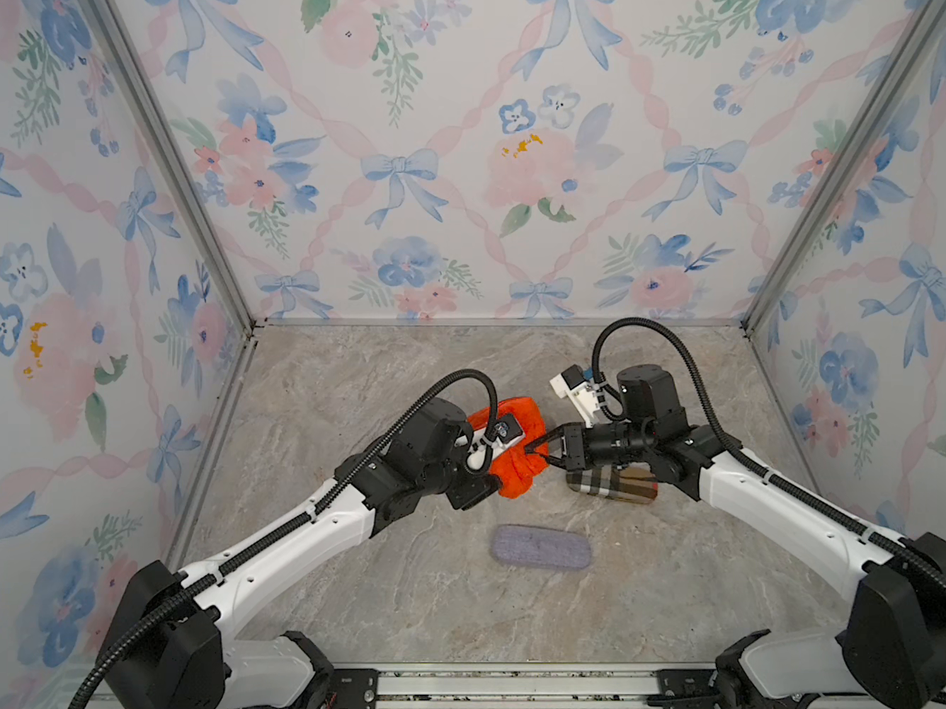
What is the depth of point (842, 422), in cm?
98.2
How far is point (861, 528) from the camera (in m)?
0.475
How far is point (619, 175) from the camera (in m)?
0.991
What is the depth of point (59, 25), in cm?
70.2
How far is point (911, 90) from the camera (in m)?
0.828
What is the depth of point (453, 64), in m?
0.853
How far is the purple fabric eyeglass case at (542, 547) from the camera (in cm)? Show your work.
Physical span ≈ 17.1 cm
Endpoints: (490, 542), (593, 552)
Span in pixels = √((593 - 490)² + (552 - 542)²) = 103 px
Focal length ≈ 530 px
Depth = focal length · physical span / span in pixels = 530 · 17.1 / 103 = 88.0 cm
